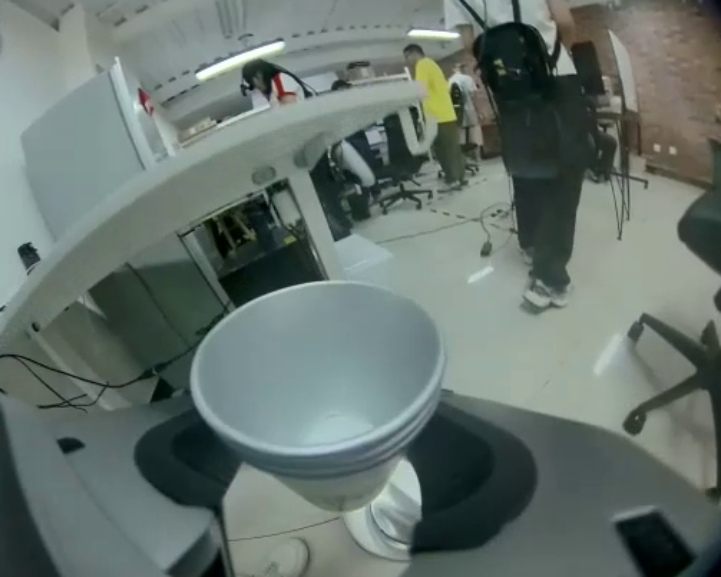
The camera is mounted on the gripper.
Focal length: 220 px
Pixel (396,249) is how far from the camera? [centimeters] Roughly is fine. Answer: 158cm
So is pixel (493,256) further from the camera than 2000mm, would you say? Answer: no
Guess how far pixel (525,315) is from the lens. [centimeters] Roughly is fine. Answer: 80cm
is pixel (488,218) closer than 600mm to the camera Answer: no
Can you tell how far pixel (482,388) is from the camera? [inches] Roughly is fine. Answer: 25in
